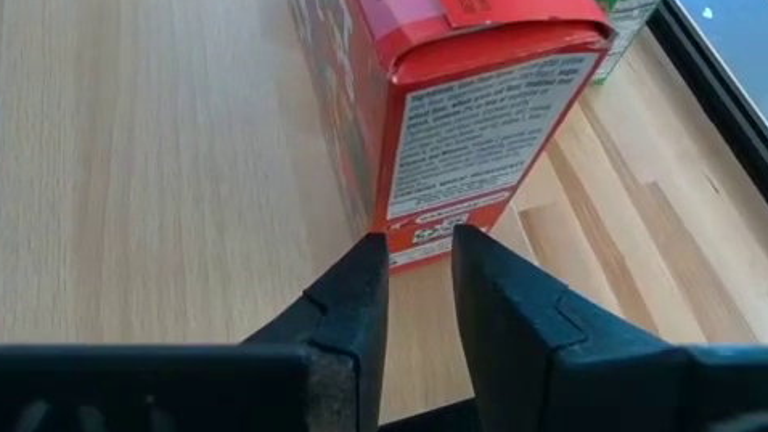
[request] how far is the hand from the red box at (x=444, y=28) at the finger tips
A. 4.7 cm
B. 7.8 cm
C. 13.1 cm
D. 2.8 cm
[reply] A
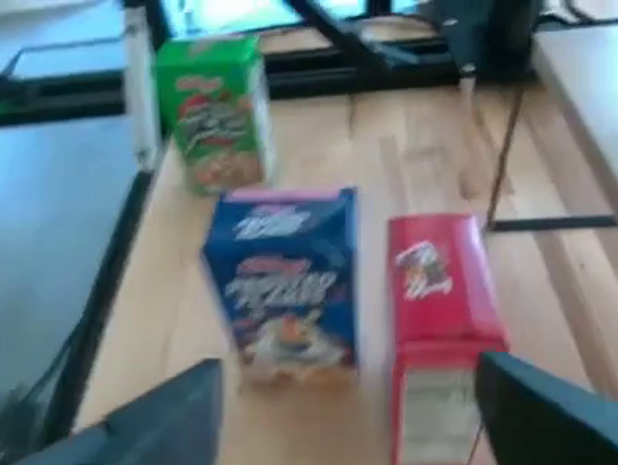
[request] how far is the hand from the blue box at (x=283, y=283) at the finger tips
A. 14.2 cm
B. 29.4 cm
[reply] A
